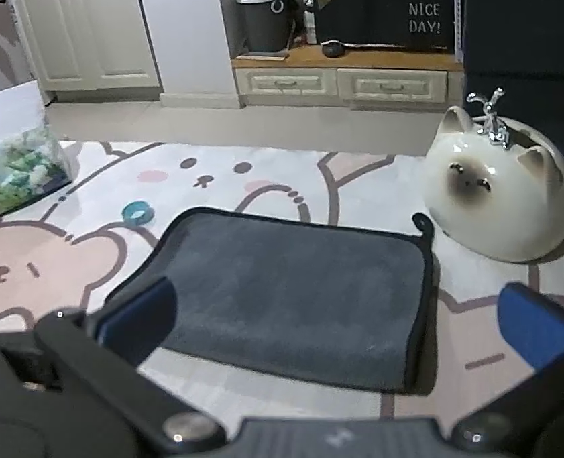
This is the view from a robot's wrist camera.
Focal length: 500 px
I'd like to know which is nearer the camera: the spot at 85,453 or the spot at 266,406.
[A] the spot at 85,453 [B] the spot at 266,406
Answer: A
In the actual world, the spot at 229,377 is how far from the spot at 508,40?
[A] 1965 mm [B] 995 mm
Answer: B
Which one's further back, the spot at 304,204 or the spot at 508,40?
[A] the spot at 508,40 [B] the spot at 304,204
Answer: A
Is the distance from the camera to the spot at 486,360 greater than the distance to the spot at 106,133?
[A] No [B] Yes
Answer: A
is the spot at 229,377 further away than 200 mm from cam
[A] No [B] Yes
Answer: B
